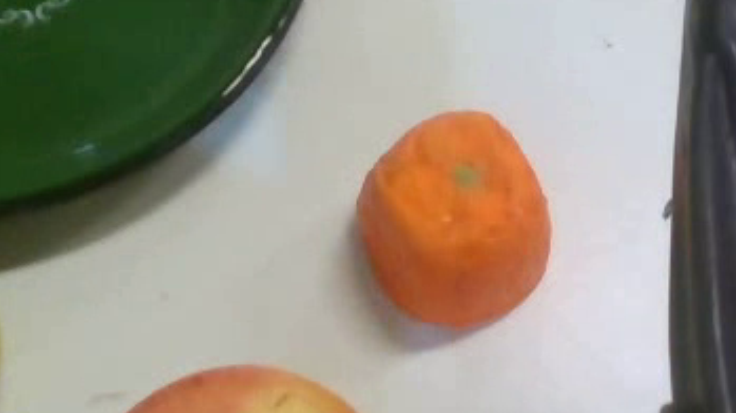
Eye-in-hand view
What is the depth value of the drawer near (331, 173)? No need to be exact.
I can't see the drawer here.
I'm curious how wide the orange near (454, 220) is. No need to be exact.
about 2 in
